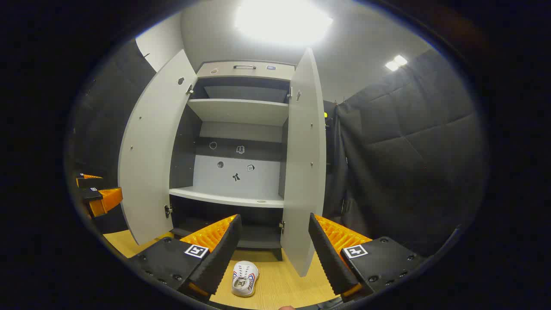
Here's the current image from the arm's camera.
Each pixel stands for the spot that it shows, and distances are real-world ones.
how far apart the point at (230, 136) and the point at (346, 221)
=> 44.7 inches
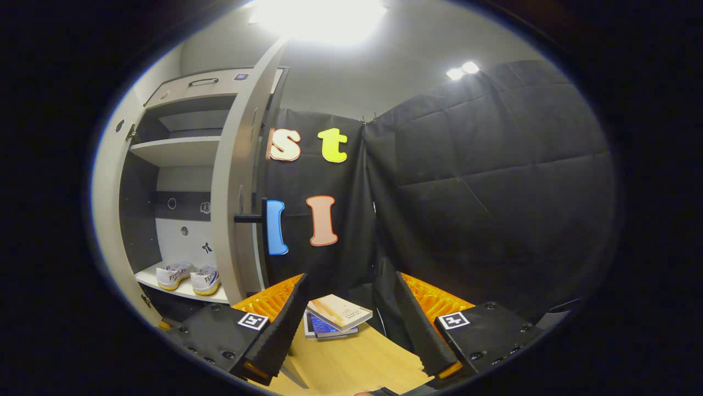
how far apart the point at (473, 186) and the point at (411, 323)
=> 23.1 inches
